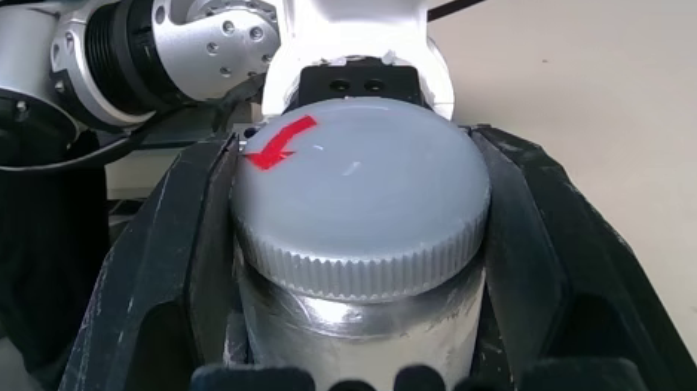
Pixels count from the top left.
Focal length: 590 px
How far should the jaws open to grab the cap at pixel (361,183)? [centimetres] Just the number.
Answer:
4.9
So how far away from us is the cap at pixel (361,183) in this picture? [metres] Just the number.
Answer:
0.115
